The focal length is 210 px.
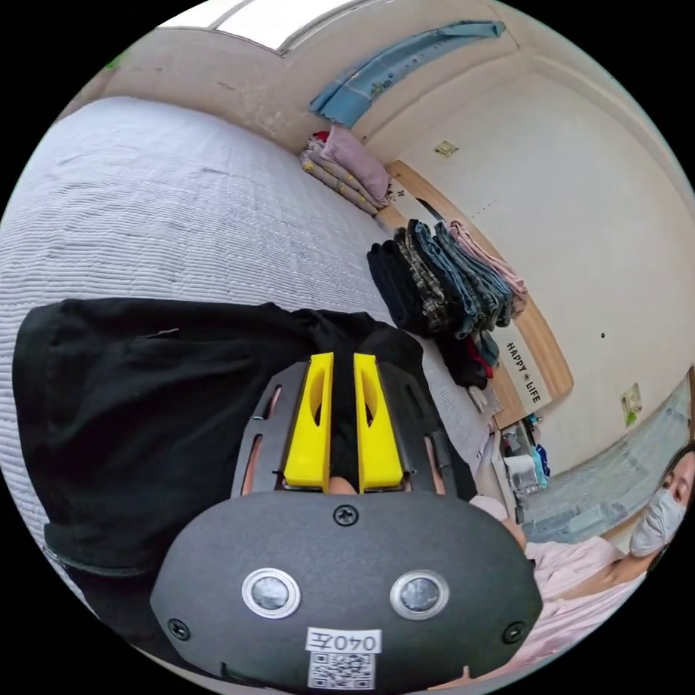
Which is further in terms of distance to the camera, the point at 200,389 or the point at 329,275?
the point at 329,275

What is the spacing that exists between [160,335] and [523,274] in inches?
62.03

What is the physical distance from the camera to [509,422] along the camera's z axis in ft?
3.30

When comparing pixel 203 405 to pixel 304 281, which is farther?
pixel 304 281

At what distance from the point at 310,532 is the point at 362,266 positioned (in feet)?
2.75

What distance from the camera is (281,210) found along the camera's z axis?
582 millimetres

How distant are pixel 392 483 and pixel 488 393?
4.277 feet

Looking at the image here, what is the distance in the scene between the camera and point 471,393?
93.2 centimetres

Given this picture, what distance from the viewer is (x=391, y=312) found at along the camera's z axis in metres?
0.71

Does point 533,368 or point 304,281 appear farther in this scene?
point 533,368

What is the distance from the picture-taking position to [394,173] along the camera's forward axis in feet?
4.87

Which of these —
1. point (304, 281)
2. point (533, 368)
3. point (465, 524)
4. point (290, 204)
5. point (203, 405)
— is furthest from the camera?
point (533, 368)

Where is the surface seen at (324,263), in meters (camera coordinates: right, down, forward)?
(-0.067, -0.244, 0.588)

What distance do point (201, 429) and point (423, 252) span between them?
0.80 metres

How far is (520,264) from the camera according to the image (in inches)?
39.21

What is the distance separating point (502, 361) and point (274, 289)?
125.4 cm

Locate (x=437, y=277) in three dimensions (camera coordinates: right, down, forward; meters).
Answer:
(0.313, -0.243, 0.678)

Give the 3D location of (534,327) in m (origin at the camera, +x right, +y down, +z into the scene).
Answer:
(1.095, -0.119, 0.955)

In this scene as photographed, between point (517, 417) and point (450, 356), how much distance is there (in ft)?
2.23

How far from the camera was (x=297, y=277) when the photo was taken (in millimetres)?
459

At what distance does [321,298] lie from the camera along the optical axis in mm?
485

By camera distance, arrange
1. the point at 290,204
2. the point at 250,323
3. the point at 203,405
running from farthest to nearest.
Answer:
the point at 290,204 > the point at 250,323 > the point at 203,405

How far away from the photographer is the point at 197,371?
0.19 m
